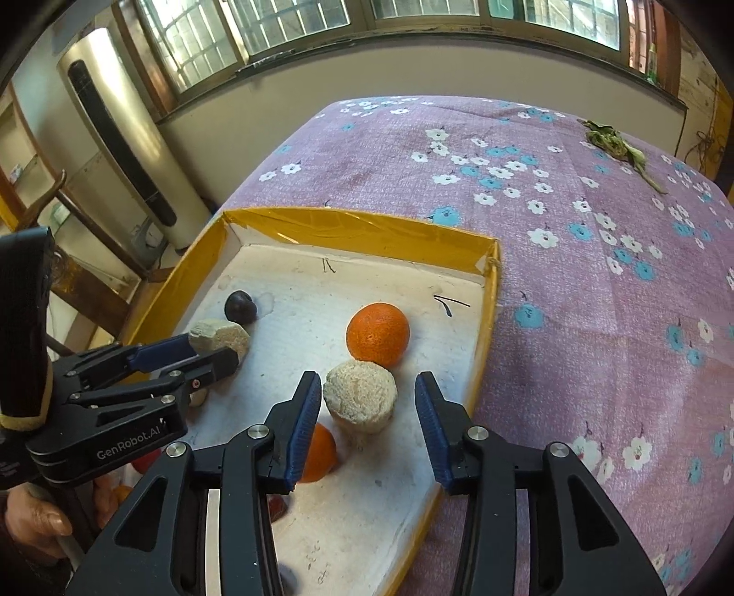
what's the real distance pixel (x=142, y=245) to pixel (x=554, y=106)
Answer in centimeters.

245.6 centimetres.

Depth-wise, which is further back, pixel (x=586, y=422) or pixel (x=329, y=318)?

Pixel (x=329, y=318).

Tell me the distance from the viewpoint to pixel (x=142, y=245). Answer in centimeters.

150.5 centimetres.

